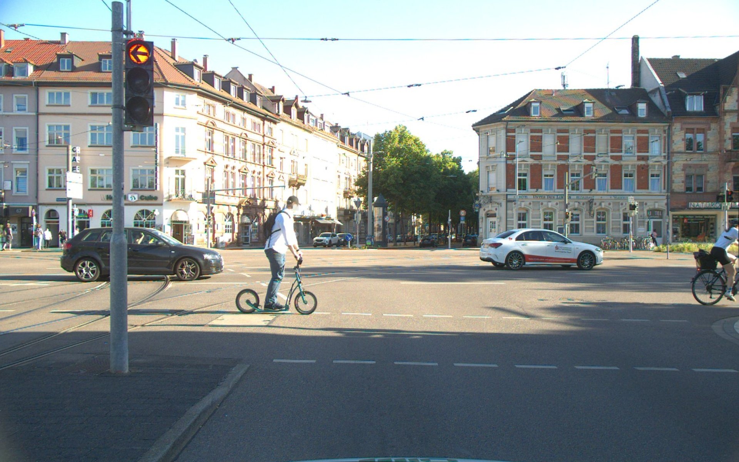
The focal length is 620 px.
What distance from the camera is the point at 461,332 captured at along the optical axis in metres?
9.01

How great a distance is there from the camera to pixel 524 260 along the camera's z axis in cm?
2232

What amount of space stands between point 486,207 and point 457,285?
4393 cm

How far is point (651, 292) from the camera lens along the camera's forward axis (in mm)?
15070

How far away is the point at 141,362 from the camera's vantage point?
660 centimetres

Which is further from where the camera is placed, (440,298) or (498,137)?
(498,137)

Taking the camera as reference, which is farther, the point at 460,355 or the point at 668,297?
the point at 668,297

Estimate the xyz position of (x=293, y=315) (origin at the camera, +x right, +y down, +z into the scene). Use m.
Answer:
(-1.35, 1.38, 10.17)

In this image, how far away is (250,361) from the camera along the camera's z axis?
693 cm

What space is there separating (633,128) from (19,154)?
56.8 meters

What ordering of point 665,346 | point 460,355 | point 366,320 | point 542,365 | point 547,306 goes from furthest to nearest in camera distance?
1. point 547,306
2. point 366,320
3. point 665,346
4. point 460,355
5. point 542,365

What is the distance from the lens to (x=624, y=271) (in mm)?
21646

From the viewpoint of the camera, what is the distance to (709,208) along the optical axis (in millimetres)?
56155

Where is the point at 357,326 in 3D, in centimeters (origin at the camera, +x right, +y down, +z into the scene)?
(-27, 143, 942)

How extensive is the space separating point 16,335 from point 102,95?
2159 inches

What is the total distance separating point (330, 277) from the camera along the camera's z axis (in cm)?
1813

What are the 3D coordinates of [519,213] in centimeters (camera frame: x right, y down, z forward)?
(1353, -119, 5855)

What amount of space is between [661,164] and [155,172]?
47.0 metres

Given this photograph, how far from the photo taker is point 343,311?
1104cm

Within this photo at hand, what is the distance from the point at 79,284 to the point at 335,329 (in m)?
9.73

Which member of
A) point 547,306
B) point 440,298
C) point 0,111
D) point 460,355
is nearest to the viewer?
point 460,355

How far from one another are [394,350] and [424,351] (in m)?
0.37
